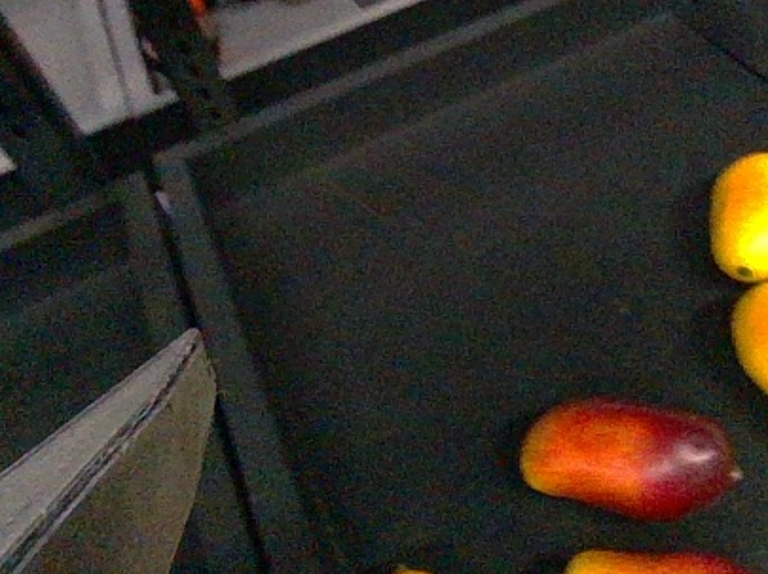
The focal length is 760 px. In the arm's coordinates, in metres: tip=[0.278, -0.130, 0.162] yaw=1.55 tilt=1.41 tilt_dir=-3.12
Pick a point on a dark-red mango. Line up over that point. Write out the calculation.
Dark-red mango: pixel (628, 459)
Spot straight below the gripper: below the picture
Offset right in the picture: about 0.024 m
Offset up in the picture: about 0.162 m
Picture right, in the arm's axes = (cos(yaw), sin(yaw)) = (cos(1.55), sin(1.55)) = (0.021, 1.000)
Picture up, in the arm's axes = (-sin(yaw), cos(yaw)) = (-1.000, 0.021)
Move = offset right * picture right + offset up * picture up = 0.024 * (0.021, 1.000) + 0.162 * (-1.000, 0.021) = (-0.161, 0.027) m
New position = tip + move = (0.278, -0.130) + (-0.161, 0.027) = (0.117, -0.103) m
Length of the move = sqrt((-0.161)^2 + 0.027^2) = 0.163 m
Lined up before moving (within 0.02 m)? 0.163 >= 0.02, so no
